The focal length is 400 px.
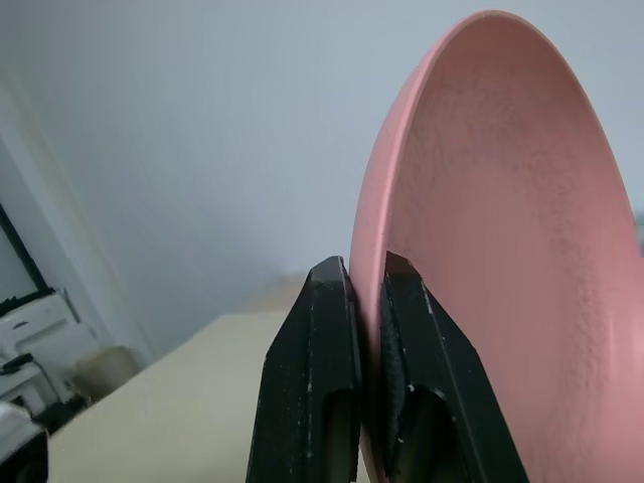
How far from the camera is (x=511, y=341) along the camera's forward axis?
157 millimetres

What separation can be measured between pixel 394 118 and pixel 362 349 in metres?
0.048

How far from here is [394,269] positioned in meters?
0.075

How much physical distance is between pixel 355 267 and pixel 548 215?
14.3cm

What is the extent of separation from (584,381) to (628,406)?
2.0 cm

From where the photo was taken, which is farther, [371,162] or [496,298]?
[496,298]

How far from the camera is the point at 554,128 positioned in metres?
0.169

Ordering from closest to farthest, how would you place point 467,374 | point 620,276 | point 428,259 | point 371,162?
point 467,374, point 371,162, point 428,259, point 620,276

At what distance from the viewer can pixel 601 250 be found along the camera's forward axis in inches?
7.55

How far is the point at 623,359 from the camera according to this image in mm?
181

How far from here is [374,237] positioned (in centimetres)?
7.3

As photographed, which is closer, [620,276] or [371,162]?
[371,162]

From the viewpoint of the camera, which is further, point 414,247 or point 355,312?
point 414,247

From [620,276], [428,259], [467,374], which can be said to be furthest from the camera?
[620,276]

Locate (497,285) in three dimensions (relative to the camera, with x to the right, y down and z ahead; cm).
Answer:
(7.0, 1.7, 15.3)

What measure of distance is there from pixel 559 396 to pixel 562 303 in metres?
0.041

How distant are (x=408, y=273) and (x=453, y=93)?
0.079m

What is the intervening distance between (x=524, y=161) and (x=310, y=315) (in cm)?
14.1

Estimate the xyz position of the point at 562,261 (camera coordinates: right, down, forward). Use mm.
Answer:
(115, 9, 184)

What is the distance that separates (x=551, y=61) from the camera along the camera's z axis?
0.144 meters

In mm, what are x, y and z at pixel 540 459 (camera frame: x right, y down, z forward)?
(82, 80, 144)

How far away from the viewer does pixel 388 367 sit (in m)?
0.065

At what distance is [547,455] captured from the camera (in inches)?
5.78
